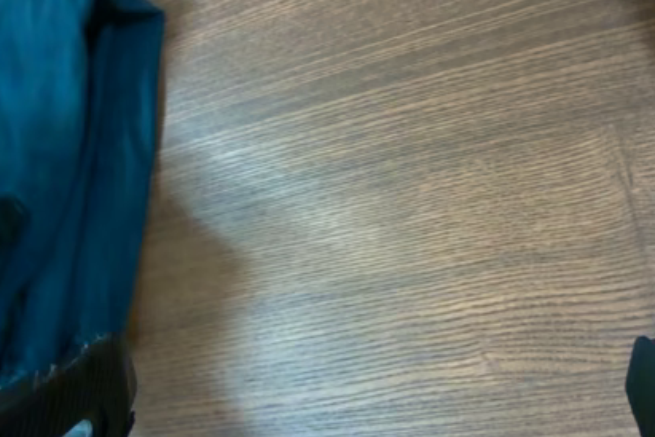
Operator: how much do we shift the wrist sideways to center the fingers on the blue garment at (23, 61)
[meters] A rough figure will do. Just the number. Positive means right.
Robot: -0.21
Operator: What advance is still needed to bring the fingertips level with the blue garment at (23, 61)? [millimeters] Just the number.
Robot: 213
